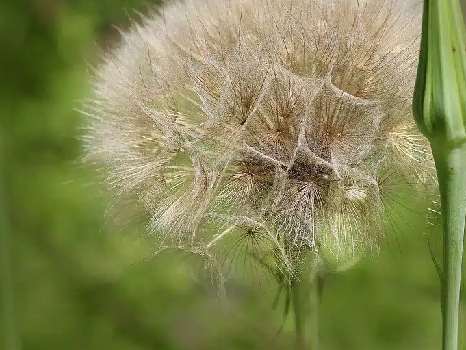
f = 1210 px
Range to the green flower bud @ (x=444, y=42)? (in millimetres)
218
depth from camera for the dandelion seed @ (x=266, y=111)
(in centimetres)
27.3
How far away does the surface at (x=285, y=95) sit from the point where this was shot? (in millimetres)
273
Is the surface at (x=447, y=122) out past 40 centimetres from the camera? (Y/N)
N
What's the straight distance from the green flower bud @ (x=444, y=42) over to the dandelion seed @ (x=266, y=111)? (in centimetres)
6.8
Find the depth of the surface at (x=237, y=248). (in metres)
0.272
